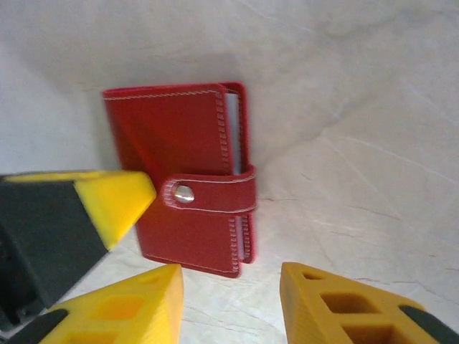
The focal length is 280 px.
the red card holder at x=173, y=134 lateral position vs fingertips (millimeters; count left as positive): 27
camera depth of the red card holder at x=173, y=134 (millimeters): 136
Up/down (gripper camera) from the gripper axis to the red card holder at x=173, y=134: up
